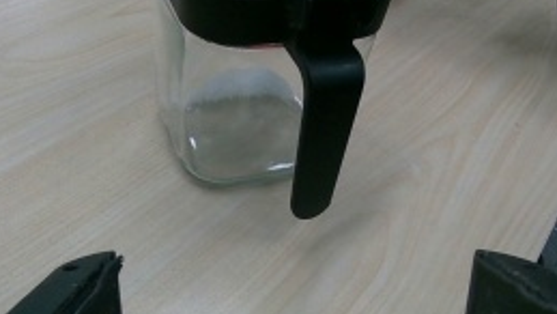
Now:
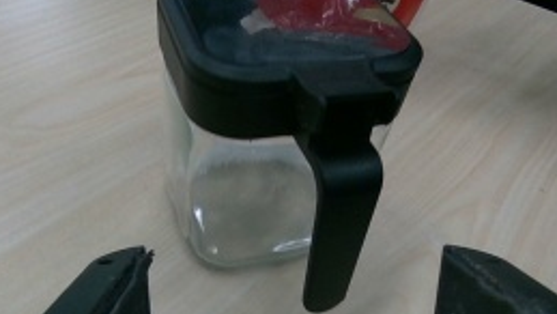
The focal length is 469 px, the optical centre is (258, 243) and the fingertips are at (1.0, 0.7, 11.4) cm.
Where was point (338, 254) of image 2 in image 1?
[324, 155]
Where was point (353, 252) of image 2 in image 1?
[336, 156]
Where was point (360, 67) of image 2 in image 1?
out of view
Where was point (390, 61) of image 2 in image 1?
out of view
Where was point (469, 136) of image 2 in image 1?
[450, 75]
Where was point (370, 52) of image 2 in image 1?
out of view
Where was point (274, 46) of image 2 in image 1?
out of view
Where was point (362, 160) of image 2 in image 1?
[346, 60]
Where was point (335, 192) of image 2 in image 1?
[320, 90]
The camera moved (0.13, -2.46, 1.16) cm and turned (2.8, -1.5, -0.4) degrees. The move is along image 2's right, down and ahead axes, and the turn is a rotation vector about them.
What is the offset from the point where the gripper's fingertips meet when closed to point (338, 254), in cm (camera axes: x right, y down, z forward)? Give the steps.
Same point in image 1: (324, 155)
Lens distortion: small
Without the rotation = (324, 155) rotated by (-2.8, 1.5, 0.4) degrees = (337, 179)
Disparity in y = 179 - 254 = -75 px
Pixels from centre = 179 - 243 = -64 px
Depth = (focal length * move down - pixels from centre * move ahead) / disparity = (469 * (-2.46) - (-64) * 1.16) / (-75) = (-1153.74 - (-74.24)) / (-75) = -1079.5 / (-75) = 14.4 cm
Right of the camera = (x - centre x) * depth / focal length = (338 - 258) * 14.4 / 469 = 2.5 cm
Down from the camera = (y - centre y) * depth / focal length = (254 - 243) * 14.4 / 469 = 0.3 cm
Offset = (right, down, depth) - fingertips = (2.5, 0.3, 14.4) - (1.0, 0.7, 11.4) = (1.5, -0.4, 3.0) cm
Between the fingers? no
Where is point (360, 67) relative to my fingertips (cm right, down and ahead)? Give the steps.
Same point in image 1: out of view, so can't triangulate
Depth by eye ~ 12.6 cm
Right of the camera = (x - centre x) * depth / focal length = (360 - 258) * 12.6 / 469 = 2.7 cm
Down from the camera = (y - centre y) * depth / focal length = (67 - 243) * 12.6 / 469 = -4.7 cm
Offset = (right, down, depth) - fingertips = (2.7, -4.7, 12.6) - (1.0, 0.7, 11.4) = (1.7, -5.4, 1.2) cm
Between the fingers? no
